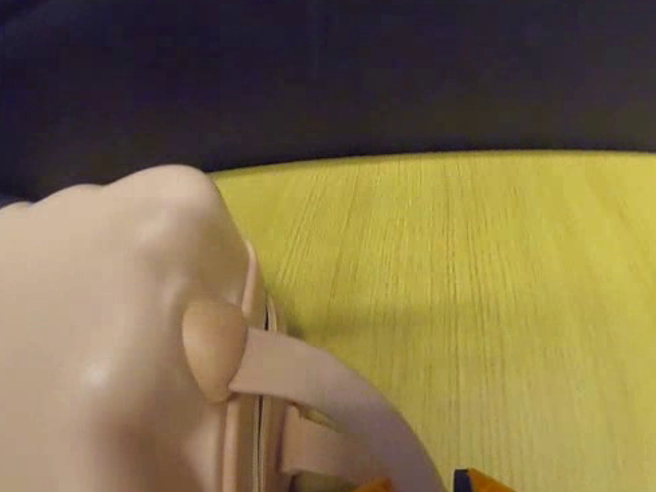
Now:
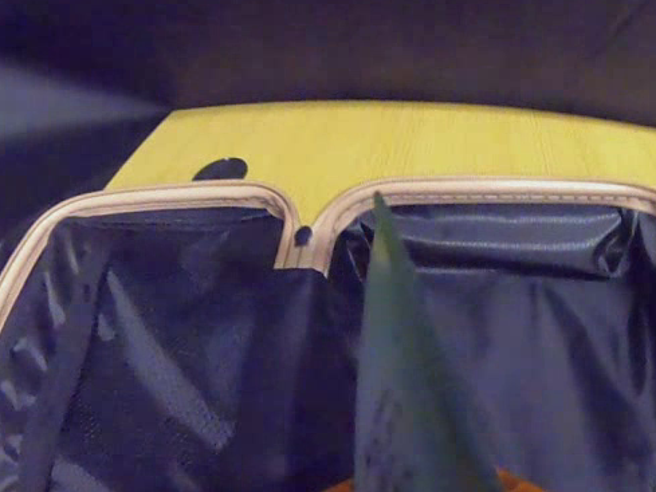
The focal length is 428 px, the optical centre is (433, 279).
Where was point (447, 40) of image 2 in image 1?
[176, 111]
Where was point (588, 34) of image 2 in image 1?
[291, 65]
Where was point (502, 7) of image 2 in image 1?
[196, 67]
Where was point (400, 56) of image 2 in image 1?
[154, 134]
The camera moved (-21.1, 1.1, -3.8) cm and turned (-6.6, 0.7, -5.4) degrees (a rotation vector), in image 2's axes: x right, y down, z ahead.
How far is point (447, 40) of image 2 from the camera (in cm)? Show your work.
Match in image 1: (176, 111)
Lens distortion: too large to triangulate
Depth by eye ≈ 29.9 cm
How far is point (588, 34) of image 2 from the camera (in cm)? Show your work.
Match in image 1: (291, 65)
Lens distortion: too large to triangulate
Depth by eye ≈ 27.5 cm
